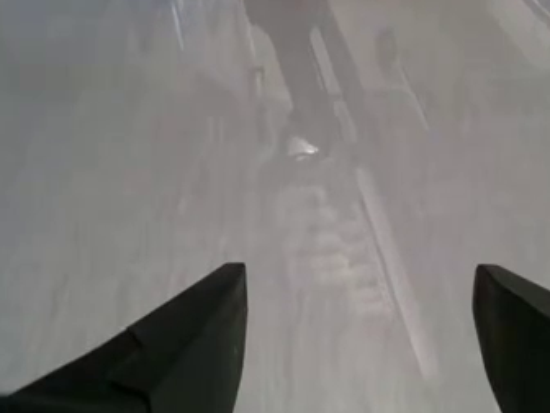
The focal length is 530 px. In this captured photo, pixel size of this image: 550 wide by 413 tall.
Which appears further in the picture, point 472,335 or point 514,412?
point 472,335

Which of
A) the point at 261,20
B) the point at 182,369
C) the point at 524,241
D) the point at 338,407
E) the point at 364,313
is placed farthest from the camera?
the point at 261,20

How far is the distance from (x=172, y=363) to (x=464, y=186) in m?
0.23

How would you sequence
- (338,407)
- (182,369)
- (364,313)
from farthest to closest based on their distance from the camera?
(364,313)
(338,407)
(182,369)

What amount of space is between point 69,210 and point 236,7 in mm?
213

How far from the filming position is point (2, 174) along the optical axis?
0.29 meters

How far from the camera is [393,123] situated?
11.83 inches

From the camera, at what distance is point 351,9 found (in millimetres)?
391

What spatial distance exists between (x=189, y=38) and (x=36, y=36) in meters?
0.11

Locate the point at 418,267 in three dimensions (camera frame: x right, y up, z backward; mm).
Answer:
(64, -27, -233)

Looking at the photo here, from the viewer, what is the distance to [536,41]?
0.35m

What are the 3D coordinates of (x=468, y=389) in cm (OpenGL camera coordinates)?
(7.3, -6.8, -19.5)

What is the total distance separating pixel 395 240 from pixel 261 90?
135 millimetres

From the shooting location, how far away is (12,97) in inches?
13.10

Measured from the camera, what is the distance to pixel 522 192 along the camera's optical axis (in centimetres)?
26.1

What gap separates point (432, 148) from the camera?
285 mm

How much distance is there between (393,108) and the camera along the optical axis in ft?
1.02

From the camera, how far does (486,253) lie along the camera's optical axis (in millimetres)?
237

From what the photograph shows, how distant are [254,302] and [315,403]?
0.05 m

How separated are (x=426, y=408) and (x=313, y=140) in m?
0.15

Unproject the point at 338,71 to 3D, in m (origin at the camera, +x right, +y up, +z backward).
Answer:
(0.041, 0.086, -0.338)

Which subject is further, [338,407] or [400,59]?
[400,59]

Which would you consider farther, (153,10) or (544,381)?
(153,10)
